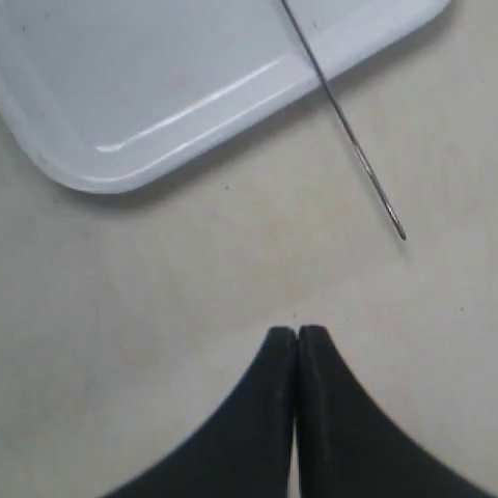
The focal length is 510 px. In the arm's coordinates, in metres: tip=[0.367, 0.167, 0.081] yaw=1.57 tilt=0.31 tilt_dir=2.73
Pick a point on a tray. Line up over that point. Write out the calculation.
Tray: pixel (113, 90)
Going straight down, the gripper lands at: (265, 285)
Error right in the image: about -0.061 m
Error up in the image: about 0.078 m
Image right, in the arm's axes = (cos(yaw), sin(yaw)) = (cos(1.57), sin(1.57)) = (0.001, 1.000)
Image up, in the arm's axes = (-sin(yaw), cos(yaw)) = (-1.000, 0.001)
Move = error right * image right + error up * image up = -0.061 * (0.001, 1.000) + 0.078 * (-1.000, 0.001) = (-0.078, -0.061) m
New position = tip + move = (0.367, 0.167) + (-0.078, -0.061) = (0.289, 0.106) m
Distance to move = sqrt((-0.078)^2 + (-0.061)^2) = 0.099 m
Already lined up (within 0.02 m)? 0.099 >= 0.02, so no
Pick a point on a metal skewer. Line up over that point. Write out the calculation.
Metal skewer: pixel (381, 192)
Going straight down, the gripper lands at: (265, 285)
Error right in the image: about 0.051 m
Error up in the image: about 0.040 m
Image right, in the arm's axes = (cos(yaw), sin(yaw)) = (cos(1.57), sin(1.57)) = (0.001, 1.000)
Image up, in the arm's axes = (-sin(yaw), cos(yaw)) = (-1.000, 0.001)
Move = error right * image right + error up * image up = 0.051 * (0.001, 1.000) + 0.040 * (-1.000, 0.001) = (-0.040, 0.051) m
New position = tip + move = (0.367, 0.167) + (-0.040, 0.051) = (0.327, 0.218) m
Distance to move = sqrt((-0.040)^2 + 0.051^2) = 0.065 m
Already lined up (within 0.02 m)? 0.065 >= 0.02, so no
